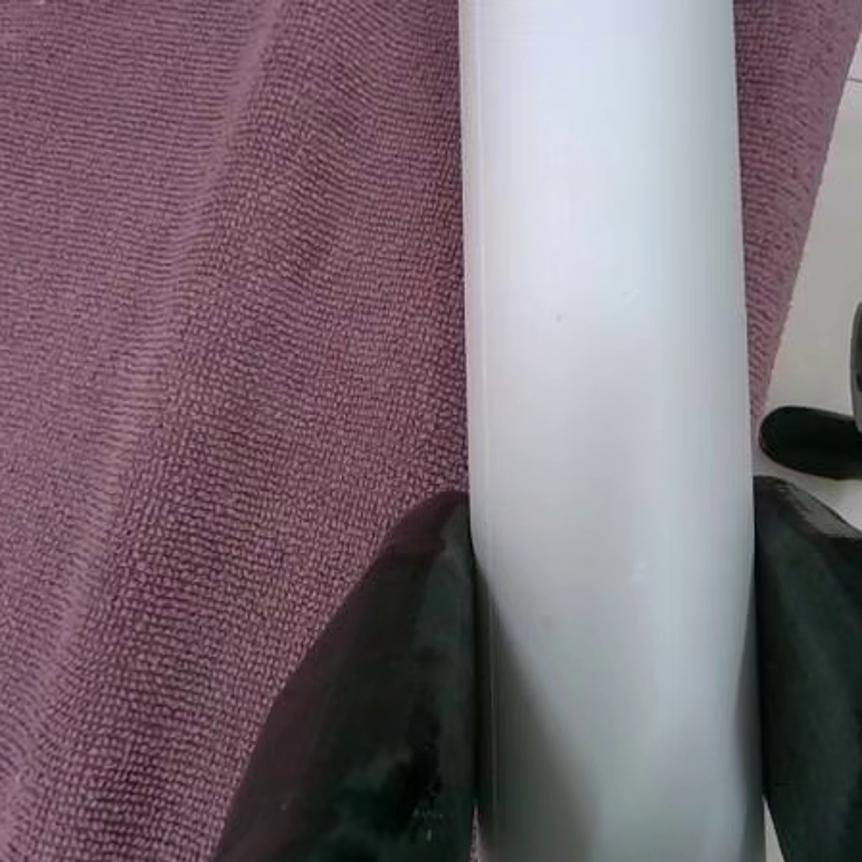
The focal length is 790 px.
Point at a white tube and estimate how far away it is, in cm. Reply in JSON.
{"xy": [601, 200], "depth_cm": 8.1}
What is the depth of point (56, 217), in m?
0.124
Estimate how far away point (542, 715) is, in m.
0.074
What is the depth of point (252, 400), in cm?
10.8
